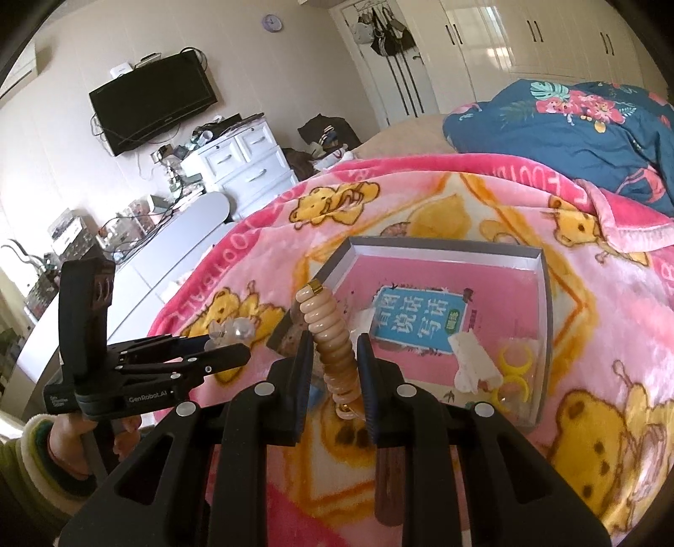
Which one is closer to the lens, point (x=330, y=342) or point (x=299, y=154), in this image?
point (x=330, y=342)
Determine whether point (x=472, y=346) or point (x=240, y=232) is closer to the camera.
point (x=472, y=346)
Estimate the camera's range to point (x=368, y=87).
270.7 cm
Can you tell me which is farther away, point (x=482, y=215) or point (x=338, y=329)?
point (x=482, y=215)
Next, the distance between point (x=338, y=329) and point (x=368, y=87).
363.0 cm
